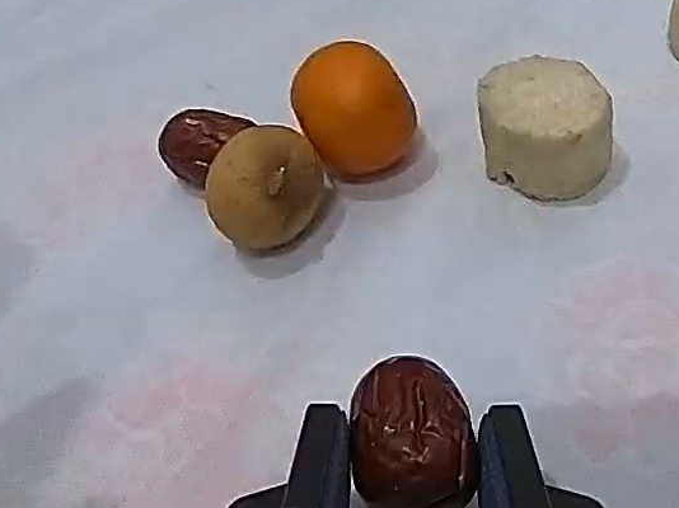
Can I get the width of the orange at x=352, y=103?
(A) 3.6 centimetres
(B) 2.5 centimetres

(B)

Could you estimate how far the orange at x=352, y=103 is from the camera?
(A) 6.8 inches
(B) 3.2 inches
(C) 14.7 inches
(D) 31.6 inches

(A)

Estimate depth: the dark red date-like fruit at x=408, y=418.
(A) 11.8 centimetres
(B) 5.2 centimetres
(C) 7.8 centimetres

(A)

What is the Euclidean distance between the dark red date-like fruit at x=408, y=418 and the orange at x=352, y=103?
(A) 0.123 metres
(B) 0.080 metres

(B)

